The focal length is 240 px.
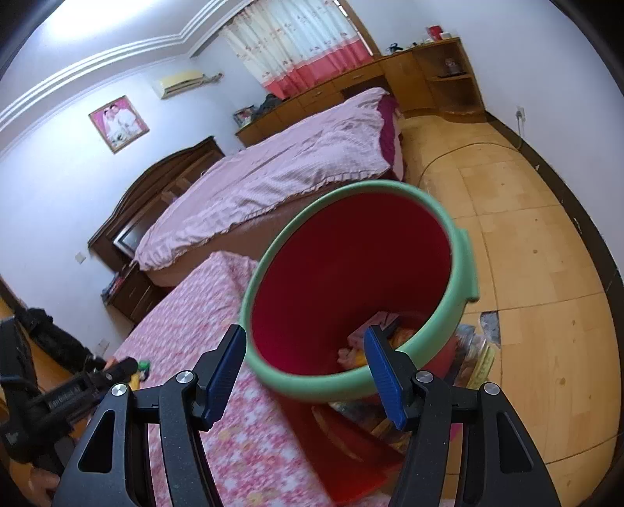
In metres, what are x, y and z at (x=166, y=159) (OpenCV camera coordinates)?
(-1.577, -1.206, 2.188)

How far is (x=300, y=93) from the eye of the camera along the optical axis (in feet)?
8.061

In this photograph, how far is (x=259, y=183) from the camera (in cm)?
90.8

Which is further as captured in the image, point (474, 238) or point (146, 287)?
point (146, 287)

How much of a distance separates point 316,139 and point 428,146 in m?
1.115

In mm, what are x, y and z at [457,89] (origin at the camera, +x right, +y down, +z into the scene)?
(1374, -1614, 1419)

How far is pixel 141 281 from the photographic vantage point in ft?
5.434

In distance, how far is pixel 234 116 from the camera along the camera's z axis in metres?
3.117

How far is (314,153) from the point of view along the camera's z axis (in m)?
0.760

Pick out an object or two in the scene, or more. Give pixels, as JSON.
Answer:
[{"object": "tiled floor", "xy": [527, 234]}]

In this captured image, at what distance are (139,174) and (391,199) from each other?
269.3 cm

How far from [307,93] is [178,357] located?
3.138 metres

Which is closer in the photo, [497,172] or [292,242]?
[292,242]

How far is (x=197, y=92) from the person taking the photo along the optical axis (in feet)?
8.358

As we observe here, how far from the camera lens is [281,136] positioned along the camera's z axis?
6.020 ft

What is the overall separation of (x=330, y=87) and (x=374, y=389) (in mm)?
3114

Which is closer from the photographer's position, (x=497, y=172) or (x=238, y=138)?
(x=497, y=172)

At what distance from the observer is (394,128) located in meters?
1.342
